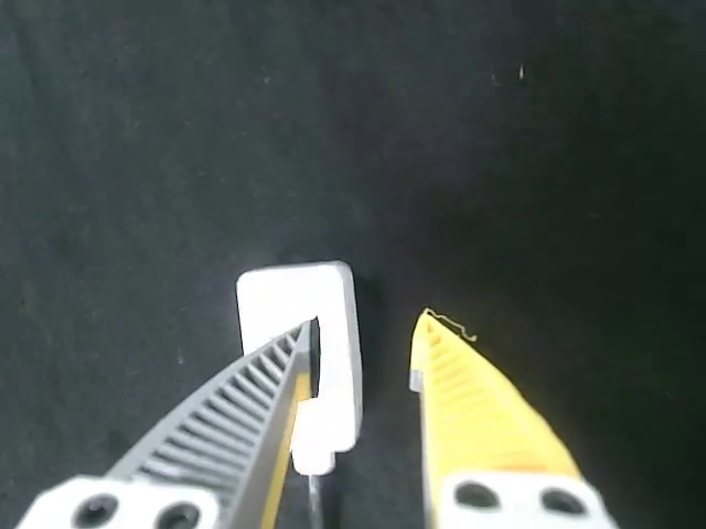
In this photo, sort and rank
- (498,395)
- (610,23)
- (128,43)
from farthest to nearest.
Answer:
1. (128,43)
2. (610,23)
3. (498,395)

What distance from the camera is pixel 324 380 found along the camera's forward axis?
136mm

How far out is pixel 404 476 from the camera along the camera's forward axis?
152 mm

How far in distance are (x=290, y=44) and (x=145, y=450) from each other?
11.4 centimetres

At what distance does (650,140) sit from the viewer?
5.27 inches

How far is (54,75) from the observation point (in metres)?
0.159

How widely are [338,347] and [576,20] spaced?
0.354 feet

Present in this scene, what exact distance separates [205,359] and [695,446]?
144 mm

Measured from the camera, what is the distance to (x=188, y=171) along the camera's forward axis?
155 mm

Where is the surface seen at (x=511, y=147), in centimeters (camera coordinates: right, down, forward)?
(4.7, -3.1, 13.9)

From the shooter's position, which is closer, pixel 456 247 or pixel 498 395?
pixel 498 395

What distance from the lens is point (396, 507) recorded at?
0.502ft

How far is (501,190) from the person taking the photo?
14.1 centimetres

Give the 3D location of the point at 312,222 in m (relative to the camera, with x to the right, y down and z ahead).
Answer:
(-0.008, -0.011, 0.150)

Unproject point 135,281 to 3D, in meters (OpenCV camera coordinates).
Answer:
(-0.065, 0.007, 0.160)

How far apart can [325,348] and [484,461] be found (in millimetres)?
56

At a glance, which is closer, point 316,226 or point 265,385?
point 265,385

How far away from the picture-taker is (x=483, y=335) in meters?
0.144

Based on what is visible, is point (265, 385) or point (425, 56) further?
point (425, 56)

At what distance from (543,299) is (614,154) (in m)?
0.043

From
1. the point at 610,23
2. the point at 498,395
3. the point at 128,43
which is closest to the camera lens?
the point at 498,395

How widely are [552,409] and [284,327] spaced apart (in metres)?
0.079

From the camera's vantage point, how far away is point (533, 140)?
0.454ft
